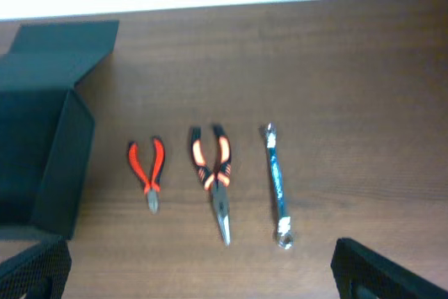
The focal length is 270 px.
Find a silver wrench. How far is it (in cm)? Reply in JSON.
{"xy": [284, 235], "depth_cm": 33.3}
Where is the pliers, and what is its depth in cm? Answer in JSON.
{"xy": [215, 179], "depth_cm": 35.9}
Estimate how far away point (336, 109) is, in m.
0.416
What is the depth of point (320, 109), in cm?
41.7
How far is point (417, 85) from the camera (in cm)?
43.0
